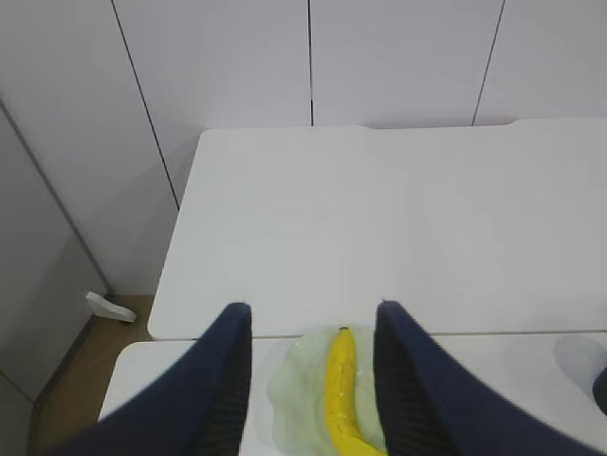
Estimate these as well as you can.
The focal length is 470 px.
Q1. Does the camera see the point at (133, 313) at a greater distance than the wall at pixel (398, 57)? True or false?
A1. true

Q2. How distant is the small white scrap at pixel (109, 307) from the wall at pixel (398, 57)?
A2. around 1.25 meters

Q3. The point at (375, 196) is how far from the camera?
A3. around 0.97 meters

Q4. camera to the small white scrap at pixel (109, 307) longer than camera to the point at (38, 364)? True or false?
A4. true

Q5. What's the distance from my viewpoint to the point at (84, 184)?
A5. around 1.33 meters

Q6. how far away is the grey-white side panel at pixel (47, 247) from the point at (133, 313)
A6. around 0.41 meters

